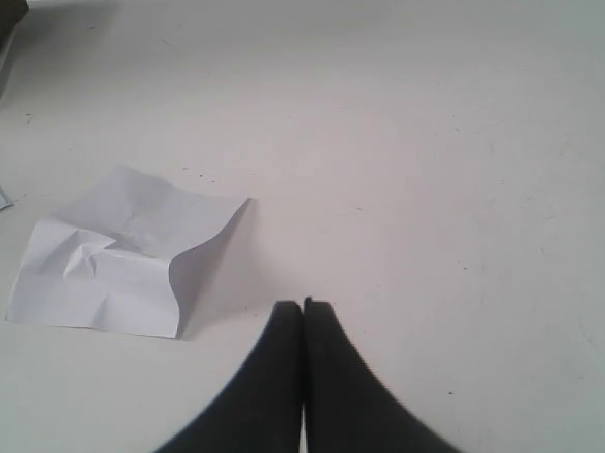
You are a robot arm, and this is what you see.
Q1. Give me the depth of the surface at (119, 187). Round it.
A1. 35 centimetres

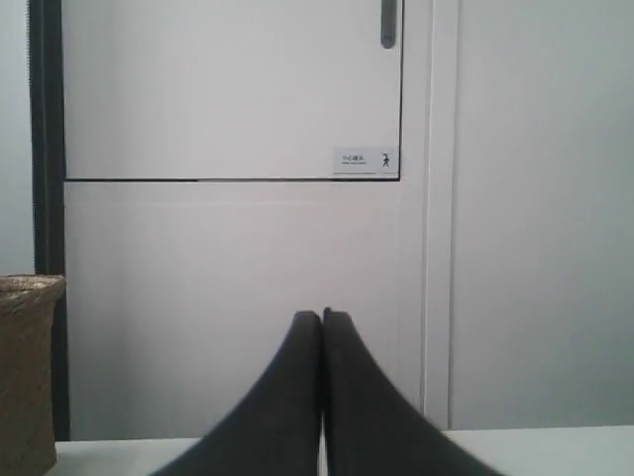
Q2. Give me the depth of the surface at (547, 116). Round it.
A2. 111 centimetres

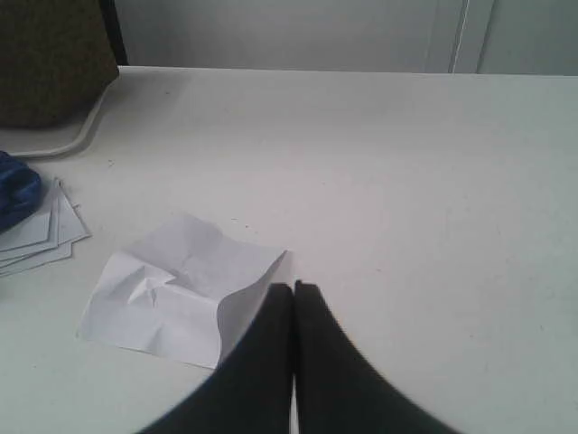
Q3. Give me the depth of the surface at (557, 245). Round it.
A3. 37 centimetres

